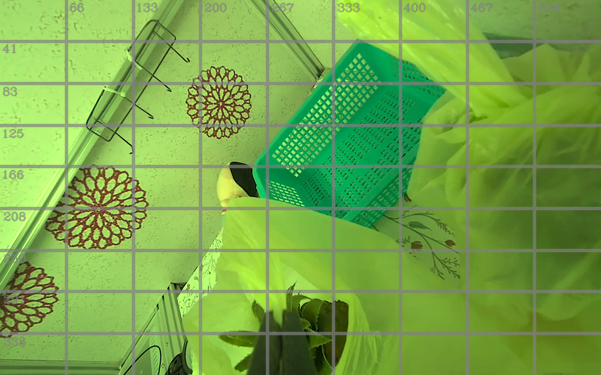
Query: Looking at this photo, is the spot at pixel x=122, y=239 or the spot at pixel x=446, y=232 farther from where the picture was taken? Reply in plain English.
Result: Between the spot at pixel x=122, y=239 and the spot at pixel x=446, y=232, the greater distance from the camera belongs to the spot at pixel x=122, y=239.
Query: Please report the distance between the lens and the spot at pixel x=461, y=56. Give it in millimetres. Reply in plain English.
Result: Relative to the camera, the spot at pixel x=461, y=56 sits at a depth of 162 millimeters.
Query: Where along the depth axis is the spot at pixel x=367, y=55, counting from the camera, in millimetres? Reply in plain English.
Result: Seen from the camera, the spot at pixel x=367, y=55 lies at a depth of 503 millimeters.
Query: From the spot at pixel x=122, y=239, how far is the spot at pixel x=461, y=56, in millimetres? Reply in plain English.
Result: The Euclidean distance from the spot at pixel x=122, y=239 to the spot at pixel x=461, y=56 measures 768 millimeters.
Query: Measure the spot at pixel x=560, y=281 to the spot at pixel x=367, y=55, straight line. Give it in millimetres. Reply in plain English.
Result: Between the spot at pixel x=560, y=281 and the spot at pixel x=367, y=55, the distance is 447 millimeters.
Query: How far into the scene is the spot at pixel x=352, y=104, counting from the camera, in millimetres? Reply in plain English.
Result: From the viewpoint of this photo, the spot at pixel x=352, y=104 is 543 millimeters away.
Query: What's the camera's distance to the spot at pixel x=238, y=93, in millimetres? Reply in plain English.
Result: Looking through the camera, the spot at pixel x=238, y=93 is about 671 millimeters away.
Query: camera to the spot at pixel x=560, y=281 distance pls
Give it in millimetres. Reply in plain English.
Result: The distance from the camera to the spot at pixel x=560, y=281 is 158 millimeters.
